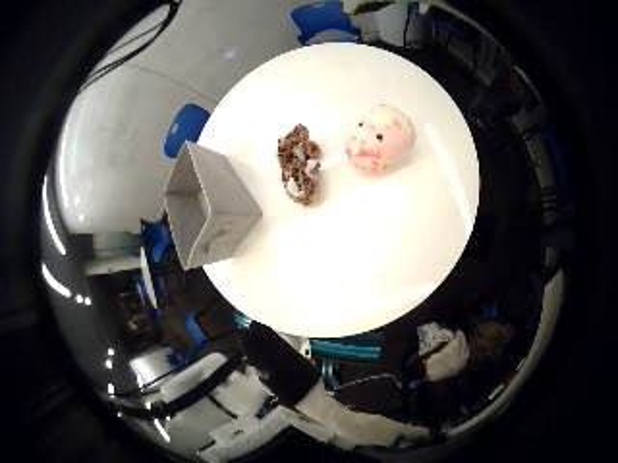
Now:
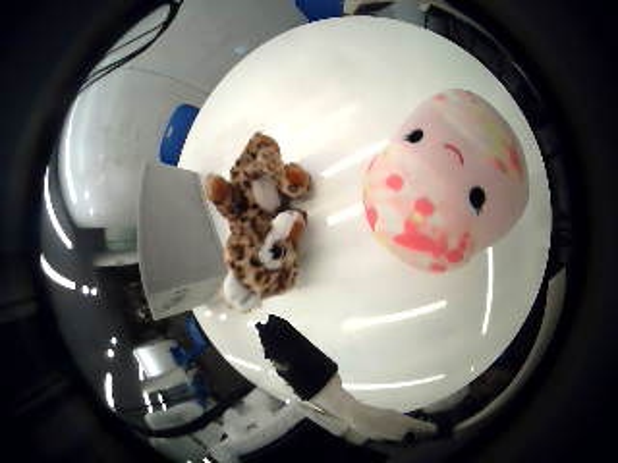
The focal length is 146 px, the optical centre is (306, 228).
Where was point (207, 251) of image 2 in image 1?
[246, 199]
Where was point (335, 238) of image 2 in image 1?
[333, 174]
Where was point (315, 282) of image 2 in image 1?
[325, 200]
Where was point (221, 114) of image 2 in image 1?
[243, 112]
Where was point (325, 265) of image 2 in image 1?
[330, 189]
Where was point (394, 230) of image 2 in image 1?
[356, 152]
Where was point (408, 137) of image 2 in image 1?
[358, 125]
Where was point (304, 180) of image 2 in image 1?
[317, 147]
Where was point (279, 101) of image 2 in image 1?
[295, 107]
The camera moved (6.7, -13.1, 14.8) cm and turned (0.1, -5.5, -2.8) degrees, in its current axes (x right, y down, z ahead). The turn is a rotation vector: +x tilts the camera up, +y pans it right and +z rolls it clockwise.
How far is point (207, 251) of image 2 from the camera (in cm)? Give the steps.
Same point in image 1: (246, 199)
Lens distortion: too large to triangulate
Depth ≈ 24.8 cm
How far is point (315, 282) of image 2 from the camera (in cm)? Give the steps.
Same point in image 1: (325, 200)
Lens distortion: small
Without the rotation = (325, 200) rotated by (-0.1, 5.5, 2.8) degrees = (341, 201)
Disparity in y = 201 - 282 = -81 px
Pixels from centre = 201 - 228 = -27 px
Depth = (focal length · move down - pixels from centre · move ahead) / disparity = (146 · (-13.1) - (-27) · 14.8) / (-81) = (-1912.6 - (-399.6)) / (-81) = -1513 / (-81) = 18.7 cm
